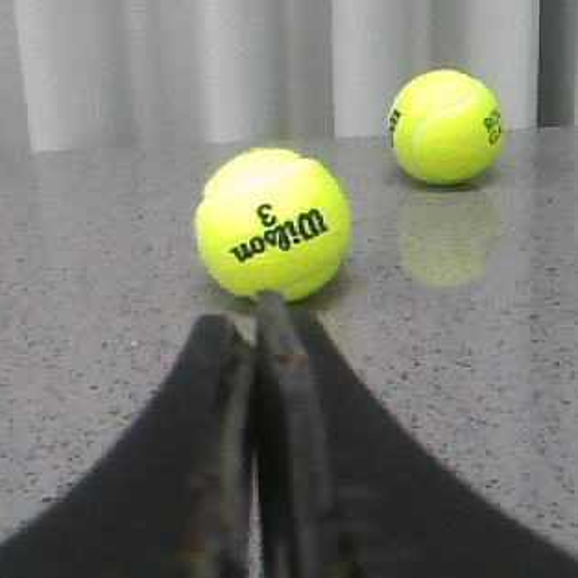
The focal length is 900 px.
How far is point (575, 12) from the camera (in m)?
0.65
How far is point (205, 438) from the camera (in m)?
0.08
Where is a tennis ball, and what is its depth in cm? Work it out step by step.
Location: (272, 215)
Opposite edges: (194, 223), (349, 223)
Size in the image = 349 − 194 = 155 px
True size ≈ 6.7 cm
Distance from the camera = focal length × true size / size in the image = 900 × 6.7 / 155 = 38.9 cm
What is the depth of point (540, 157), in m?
0.59
